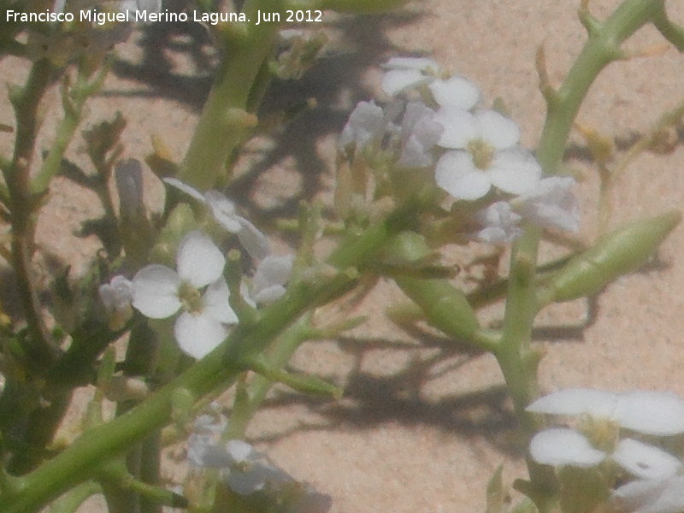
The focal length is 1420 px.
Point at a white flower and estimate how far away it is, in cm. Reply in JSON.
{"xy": [188, 296], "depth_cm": 14.4}
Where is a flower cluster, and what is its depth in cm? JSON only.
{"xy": [461, 150], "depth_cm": 13.9}
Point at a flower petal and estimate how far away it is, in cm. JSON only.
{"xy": [576, 403], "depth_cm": 14.0}
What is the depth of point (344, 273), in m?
0.128
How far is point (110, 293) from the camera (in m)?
0.141
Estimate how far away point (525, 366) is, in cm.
15.7
